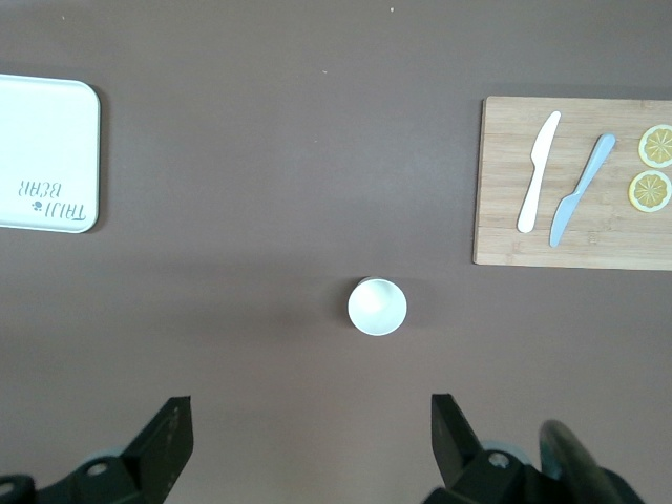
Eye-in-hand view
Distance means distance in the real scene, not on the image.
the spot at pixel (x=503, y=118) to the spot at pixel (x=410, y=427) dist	485 mm
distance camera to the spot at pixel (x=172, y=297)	622 mm
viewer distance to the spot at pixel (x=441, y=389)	628 mm
